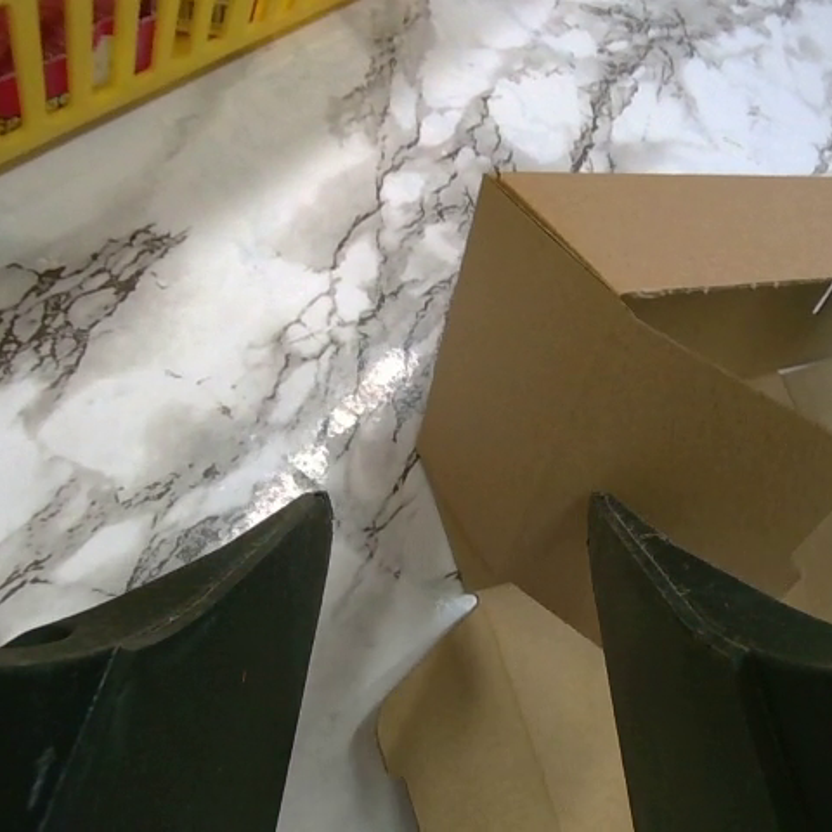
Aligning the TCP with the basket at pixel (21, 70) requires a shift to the left.
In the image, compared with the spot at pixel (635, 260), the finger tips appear lower.
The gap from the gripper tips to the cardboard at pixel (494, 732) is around 3.2 inches.
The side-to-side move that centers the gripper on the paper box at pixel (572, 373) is 1.0 inches right.
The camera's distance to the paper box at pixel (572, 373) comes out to 5.7 inches.
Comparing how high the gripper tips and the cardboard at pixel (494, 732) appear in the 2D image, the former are higher.
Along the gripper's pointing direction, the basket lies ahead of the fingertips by 3.5 inches.
